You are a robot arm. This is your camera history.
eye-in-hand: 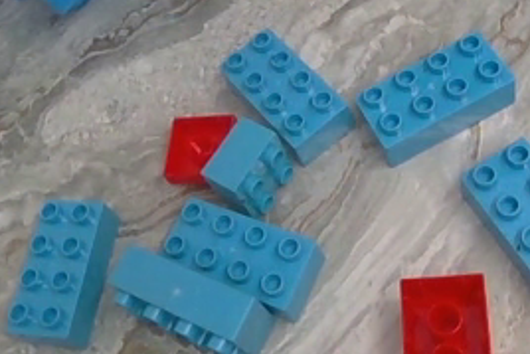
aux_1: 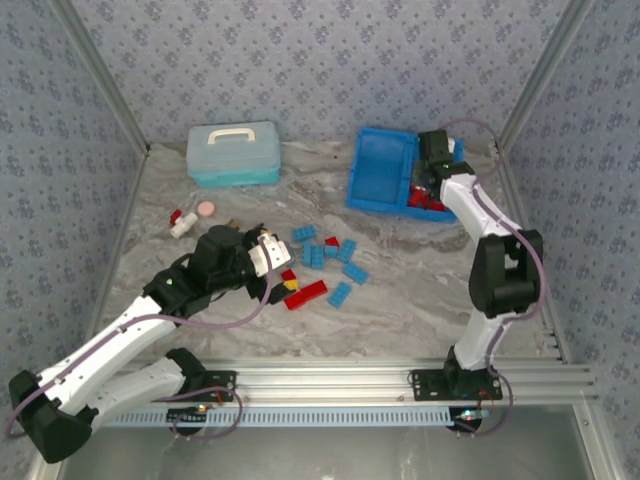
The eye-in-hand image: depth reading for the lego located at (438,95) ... 335 mm.
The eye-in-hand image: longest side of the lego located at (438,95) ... 63 mm.
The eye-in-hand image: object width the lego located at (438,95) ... 34 mm.
